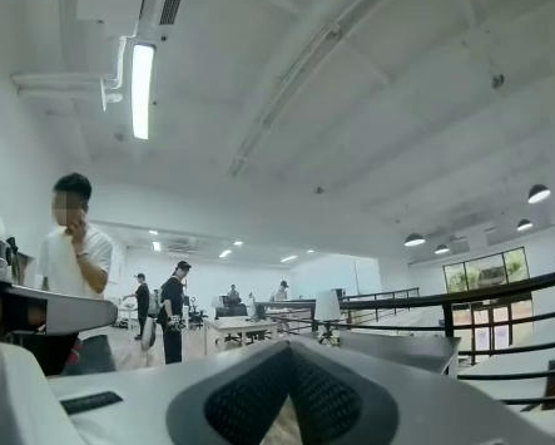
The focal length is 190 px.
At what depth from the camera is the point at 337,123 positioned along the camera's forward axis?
256.8 centimetres

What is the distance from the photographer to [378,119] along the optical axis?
2.41m

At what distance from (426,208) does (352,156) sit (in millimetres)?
3262

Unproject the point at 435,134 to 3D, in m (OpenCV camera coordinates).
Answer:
(2.608, -1.556, 2.467)

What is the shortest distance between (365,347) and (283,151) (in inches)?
116.24

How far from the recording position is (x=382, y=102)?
2109 millimetres

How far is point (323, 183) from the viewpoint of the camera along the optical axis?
396.8 centimetres

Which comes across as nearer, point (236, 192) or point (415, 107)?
point (415, 107)

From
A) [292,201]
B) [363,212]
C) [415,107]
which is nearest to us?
[415,107]

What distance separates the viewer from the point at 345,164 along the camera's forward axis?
3.41 m

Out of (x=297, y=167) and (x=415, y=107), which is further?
(x=297, y=167)

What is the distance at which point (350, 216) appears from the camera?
4738mm

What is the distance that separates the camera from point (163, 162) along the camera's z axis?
2913 millimetres

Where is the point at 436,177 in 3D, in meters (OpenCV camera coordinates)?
(3.507, -1.097, 3.391)

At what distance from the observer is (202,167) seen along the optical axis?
323.5 centimetres

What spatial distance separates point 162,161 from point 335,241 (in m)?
3.86

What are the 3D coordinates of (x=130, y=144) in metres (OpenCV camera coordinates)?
(-2.261, -1.240, 2.470)

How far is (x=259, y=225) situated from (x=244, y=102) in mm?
2013

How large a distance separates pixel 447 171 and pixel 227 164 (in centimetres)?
450.6

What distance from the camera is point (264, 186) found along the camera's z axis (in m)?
3.74

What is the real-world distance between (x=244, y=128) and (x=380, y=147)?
2.26 m

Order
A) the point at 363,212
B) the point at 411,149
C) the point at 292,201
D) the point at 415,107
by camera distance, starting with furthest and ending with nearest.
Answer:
the point at 363,212 > the point at 292,201 > the point at 411,149 > the point at 415,107

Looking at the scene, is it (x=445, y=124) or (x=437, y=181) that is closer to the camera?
(x=445, y=124)
